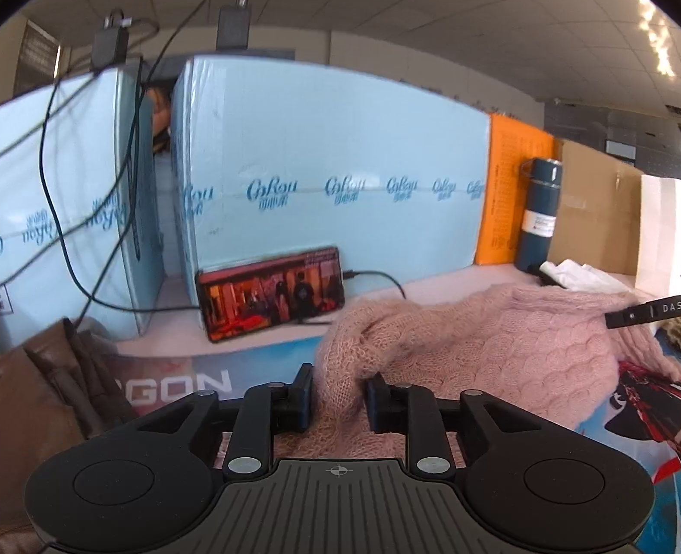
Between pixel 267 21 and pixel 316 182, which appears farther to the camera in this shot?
pixel 267 21

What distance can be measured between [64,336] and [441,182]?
0.476 metres

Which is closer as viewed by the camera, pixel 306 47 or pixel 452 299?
pixel 452 299

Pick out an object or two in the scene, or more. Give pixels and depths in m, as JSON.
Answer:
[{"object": "phone", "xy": [270, 293], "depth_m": 0.321}, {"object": "pale blue foam panel", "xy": [339, 137], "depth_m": 0.324}]

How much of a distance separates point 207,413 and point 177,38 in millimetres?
4299

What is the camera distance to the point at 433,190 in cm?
42.6

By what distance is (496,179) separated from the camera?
1.660ft

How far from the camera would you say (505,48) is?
2.877 metres

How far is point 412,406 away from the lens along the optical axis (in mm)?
85

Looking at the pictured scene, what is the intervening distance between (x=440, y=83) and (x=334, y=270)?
4790mm

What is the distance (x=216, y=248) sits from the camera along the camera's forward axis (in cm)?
29.1

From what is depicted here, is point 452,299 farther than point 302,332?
Yes

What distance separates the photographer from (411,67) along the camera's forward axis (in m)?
3.732

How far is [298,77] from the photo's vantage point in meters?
0.275

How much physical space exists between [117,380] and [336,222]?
10.73 inches

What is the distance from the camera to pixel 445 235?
47.2 cm

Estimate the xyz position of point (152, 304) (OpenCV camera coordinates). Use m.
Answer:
(-0.222, 0.030, 0.334)

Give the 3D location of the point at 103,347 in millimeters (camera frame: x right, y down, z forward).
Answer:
(-217, 62, 232)
